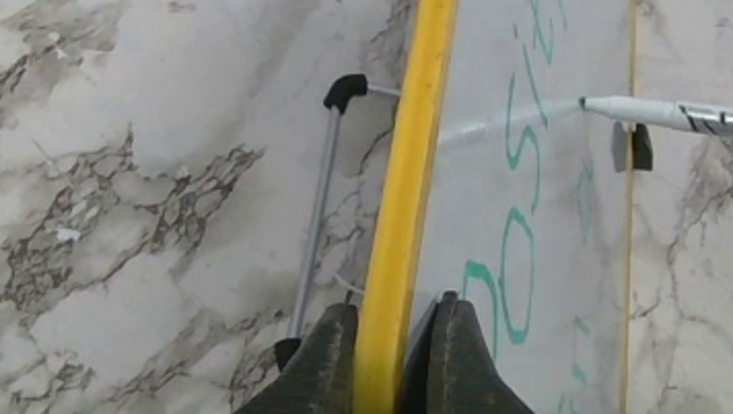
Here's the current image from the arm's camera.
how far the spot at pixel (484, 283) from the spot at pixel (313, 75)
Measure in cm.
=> 28.1 cm
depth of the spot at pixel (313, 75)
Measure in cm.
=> 43.8 cm
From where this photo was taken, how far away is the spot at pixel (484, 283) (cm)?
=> 17.3 cm
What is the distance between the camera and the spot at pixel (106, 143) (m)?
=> 0.390 m
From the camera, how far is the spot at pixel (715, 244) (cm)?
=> 47.3 cm
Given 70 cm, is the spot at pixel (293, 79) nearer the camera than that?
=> yes
